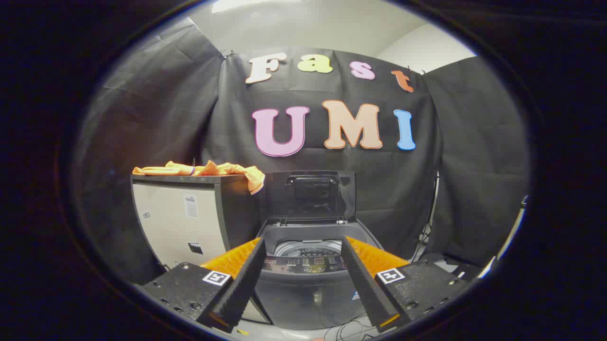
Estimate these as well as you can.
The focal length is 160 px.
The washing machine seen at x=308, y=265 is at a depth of 30.3 cm.
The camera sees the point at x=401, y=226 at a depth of 82.5 cm.
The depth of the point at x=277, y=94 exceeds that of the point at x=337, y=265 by 42.9 cm.
